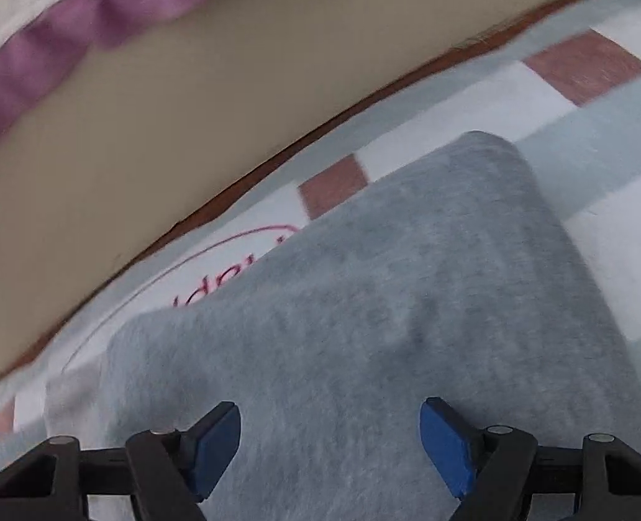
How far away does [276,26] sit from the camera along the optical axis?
0.934 ft

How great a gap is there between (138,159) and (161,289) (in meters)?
0.101

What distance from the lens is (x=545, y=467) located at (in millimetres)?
82

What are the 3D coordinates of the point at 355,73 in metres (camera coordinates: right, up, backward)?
(0.025, 0.142, -0.329)

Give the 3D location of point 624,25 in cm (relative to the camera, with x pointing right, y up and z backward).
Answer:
(23.2, 19.2, -26.7)

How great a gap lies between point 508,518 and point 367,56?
326 millimetres

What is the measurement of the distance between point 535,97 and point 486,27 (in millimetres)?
106

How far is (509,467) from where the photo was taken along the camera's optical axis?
0.075 m

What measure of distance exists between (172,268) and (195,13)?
19.0 cm

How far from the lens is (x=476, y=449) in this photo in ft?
0.297

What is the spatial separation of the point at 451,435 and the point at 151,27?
28.0 cm

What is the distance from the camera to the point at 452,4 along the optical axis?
30.7 cm

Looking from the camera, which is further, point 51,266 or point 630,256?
point 51,266

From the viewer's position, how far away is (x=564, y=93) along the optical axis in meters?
0.256

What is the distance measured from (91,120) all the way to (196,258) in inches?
5.13

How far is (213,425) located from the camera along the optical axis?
11.0cm

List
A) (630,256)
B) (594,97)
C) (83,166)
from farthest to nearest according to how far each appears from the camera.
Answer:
(83,166) → (594,97) → (630,256)

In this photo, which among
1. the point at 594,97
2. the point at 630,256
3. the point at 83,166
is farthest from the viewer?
the point at 83,166

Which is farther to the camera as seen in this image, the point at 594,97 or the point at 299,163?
the point at 299,163

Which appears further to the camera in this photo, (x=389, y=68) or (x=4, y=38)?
(x=389, y=68)

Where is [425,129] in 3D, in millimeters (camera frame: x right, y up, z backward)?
(70, 90, -299)

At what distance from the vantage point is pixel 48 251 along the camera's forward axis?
13.55 inches

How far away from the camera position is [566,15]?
0.993 feet
